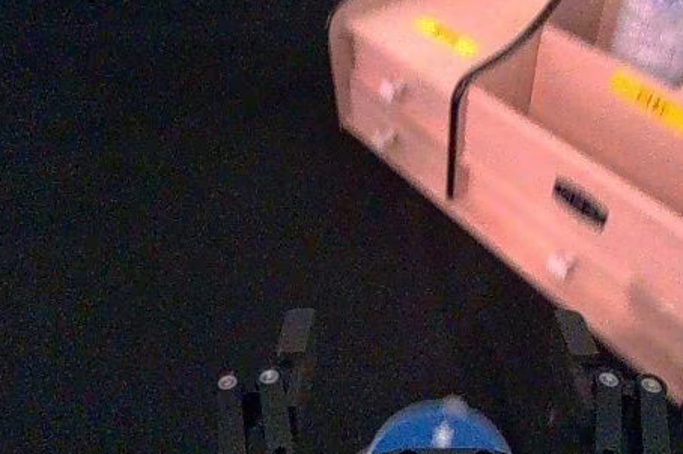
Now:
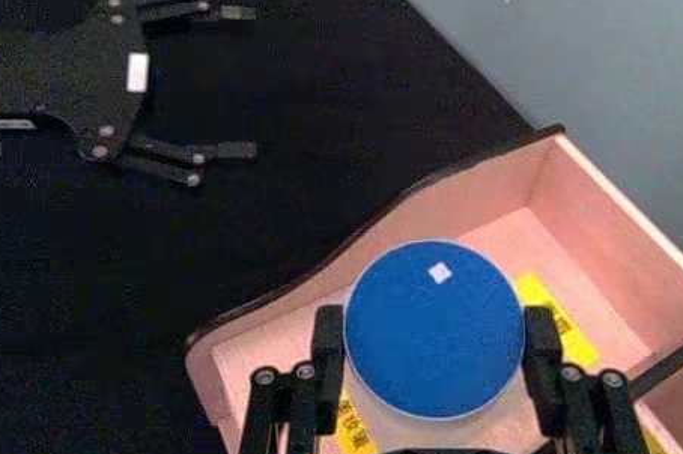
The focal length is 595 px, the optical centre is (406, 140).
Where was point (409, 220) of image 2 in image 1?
out of view
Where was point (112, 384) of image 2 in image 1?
[262, 123]
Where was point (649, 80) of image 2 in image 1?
out of view
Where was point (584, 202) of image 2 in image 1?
out of view
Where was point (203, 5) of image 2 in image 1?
out of view
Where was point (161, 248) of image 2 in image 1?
[266, 58]
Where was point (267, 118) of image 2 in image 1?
out of view
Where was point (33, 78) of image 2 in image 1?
out of view
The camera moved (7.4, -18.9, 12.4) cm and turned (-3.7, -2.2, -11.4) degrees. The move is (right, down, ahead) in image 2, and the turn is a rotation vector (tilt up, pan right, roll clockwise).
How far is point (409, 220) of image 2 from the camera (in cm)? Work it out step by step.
Same point in image 1: out of view, so can't triangulate
Depth by eye ~ 26.2 cm
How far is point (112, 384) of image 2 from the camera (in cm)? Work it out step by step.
Same point in image 1: (262, 123)
Lens distortion: small
Without the rotation = (262, 123) rotated by (3.7, 2.2, 11.4) degrees = (295, 59)
Parallax in y = 59 - 384 = -325 px
Pixels from centre = 59 - 140 = -81 px
Depth = (focal length * move down - pixels from centre * move ahead) / parallax = (595 * (-18.9) - (-81) * 12.4) / (-325) = (-11245.5 - (-1004.4)) / (-325) = -10241.1 / (-325) = 31.5 cm
